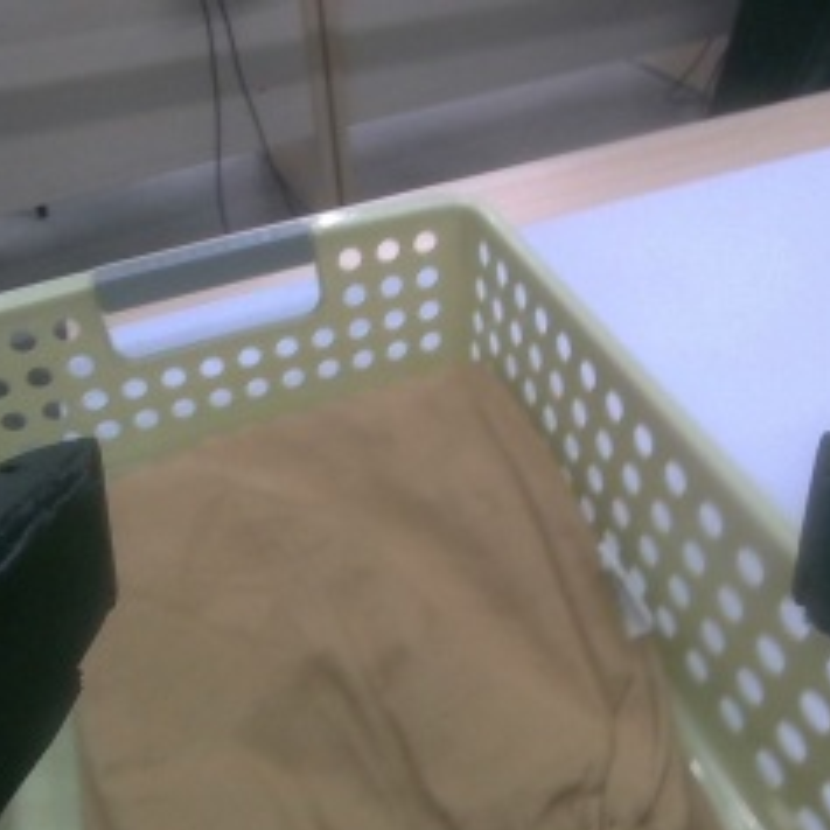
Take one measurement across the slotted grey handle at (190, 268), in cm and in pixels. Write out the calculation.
Actual size ≈ 7.6 cm
Opposite edges: (99, 291), (310, 239)
Apparent size = sqrt((310 - 99)^2 + (291 - 239)^2) = 217 px
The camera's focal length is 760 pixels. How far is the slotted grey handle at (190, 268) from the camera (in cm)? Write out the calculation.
Distance from the camera = focal length * actual size / apparent size = 760 * 7.6 / 217 = 26.6 cm
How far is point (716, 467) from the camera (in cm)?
18.5
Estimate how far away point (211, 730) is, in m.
0.205
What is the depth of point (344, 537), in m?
0.250
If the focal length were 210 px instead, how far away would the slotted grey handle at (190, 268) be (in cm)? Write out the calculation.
Distance from the camera = focal length * actual size / apparent size = 210 * 7.6 / 217 = 7.4 cm
